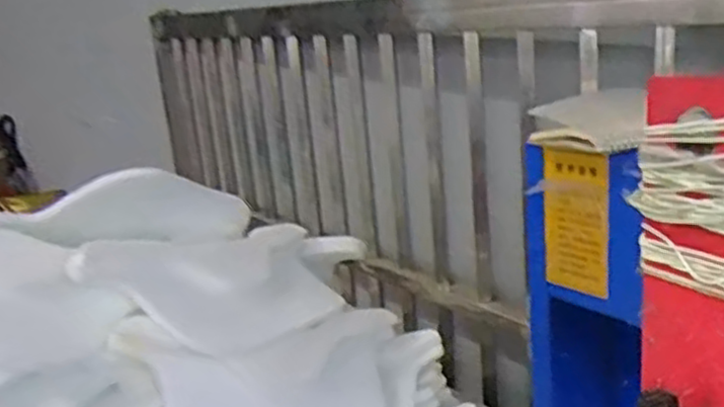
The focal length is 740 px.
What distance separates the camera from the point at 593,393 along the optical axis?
738 mm

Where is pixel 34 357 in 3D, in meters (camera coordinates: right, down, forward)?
(-0.243, 0.123, 0.644)

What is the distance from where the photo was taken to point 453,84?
1.029 meters

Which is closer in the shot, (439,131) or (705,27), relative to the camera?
(705,27)

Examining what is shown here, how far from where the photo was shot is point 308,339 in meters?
0.721

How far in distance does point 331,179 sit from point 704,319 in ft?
3.861

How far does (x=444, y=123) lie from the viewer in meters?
1.066

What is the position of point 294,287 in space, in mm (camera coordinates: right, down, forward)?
(-61, 84, 767)

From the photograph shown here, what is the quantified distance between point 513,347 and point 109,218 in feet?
1.885

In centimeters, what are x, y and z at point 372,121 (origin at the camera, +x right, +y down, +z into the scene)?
(2.6, -13.2, 127.8)

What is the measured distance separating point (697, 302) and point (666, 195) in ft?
0.166

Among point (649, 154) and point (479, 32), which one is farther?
point (479, 32)

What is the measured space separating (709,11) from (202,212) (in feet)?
1.774

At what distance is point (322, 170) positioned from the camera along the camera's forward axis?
1.477 m

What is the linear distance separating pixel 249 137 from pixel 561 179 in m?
1.136

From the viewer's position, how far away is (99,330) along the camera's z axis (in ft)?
2.168

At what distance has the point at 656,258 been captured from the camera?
330 mm

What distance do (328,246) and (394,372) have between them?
177 mm

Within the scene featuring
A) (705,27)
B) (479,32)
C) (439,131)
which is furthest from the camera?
(439,131)

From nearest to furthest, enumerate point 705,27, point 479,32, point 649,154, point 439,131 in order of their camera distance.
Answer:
point 649,154 → point 705,27 → point 479,32 → point 439,131

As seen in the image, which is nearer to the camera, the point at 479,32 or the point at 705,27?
the point at 705,27

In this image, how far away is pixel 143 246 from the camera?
69.8 centimetres

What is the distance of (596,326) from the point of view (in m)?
0.708
